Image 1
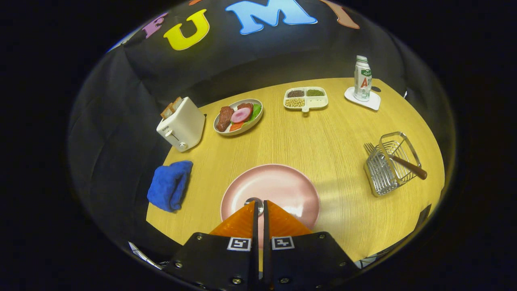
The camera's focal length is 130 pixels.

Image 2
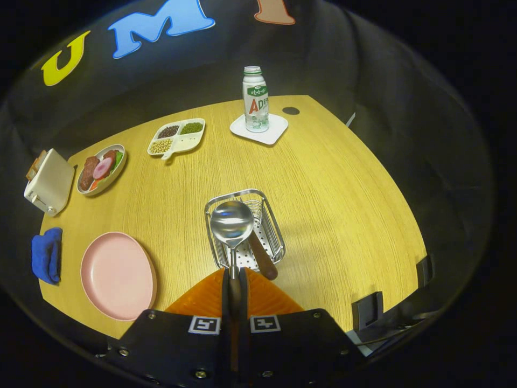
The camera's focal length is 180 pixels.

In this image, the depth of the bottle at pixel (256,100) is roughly 345 millimetres.
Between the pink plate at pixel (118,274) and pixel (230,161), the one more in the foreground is the pink plate at pixel (118,274).
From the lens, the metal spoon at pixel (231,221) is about 151 millimetres away.
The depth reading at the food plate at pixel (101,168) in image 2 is 350 millimetres.
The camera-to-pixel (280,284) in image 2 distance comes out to 227 millimetres.
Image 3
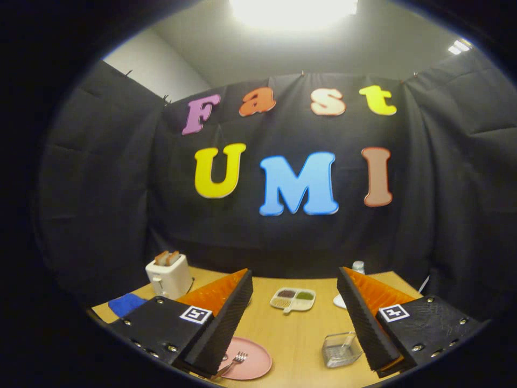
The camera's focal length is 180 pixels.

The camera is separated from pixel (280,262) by 733 millimetres.
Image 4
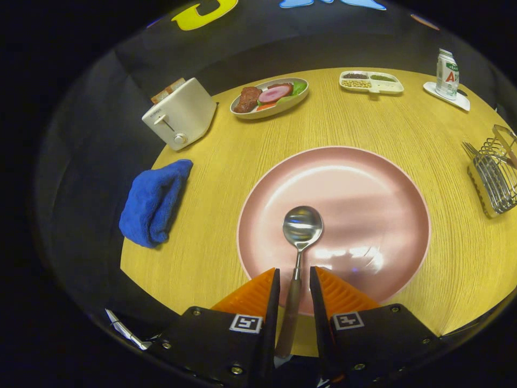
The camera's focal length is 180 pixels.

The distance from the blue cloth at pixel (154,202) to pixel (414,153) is 399 millimetres.
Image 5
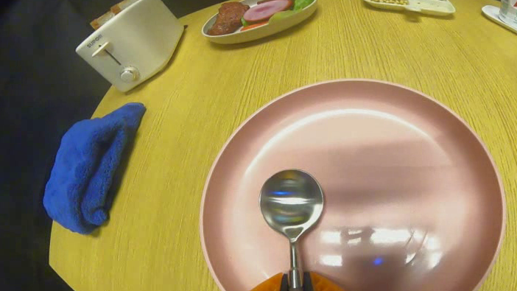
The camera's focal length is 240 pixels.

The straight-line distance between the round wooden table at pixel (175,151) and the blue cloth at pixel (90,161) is 105 millimetres.
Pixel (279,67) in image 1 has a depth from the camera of 499 millimetres.
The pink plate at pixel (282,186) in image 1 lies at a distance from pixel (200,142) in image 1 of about 358 millimetres.
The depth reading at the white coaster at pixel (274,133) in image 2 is 415 millimetres.
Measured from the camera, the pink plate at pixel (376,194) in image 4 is 158 millimetres away.
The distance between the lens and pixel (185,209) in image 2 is 306 millimetres.
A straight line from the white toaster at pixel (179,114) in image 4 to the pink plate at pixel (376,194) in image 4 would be 389 millimetres long.
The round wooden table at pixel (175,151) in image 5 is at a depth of 250 millimetres.
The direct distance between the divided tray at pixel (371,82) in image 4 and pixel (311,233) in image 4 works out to 422 millimetres.
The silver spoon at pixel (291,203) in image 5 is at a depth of 150 millimetres.
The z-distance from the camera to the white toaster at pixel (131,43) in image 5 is 295 millimetres.
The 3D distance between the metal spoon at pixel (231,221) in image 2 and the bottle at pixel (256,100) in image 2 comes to 332 millimetres.
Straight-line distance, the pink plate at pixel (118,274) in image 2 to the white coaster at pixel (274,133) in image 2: 495 millimetres.
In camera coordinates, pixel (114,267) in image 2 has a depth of 221 millimetres.
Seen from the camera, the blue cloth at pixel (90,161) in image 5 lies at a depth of 224 millimetres.
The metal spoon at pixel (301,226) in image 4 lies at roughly 176 millimetres from the camera.
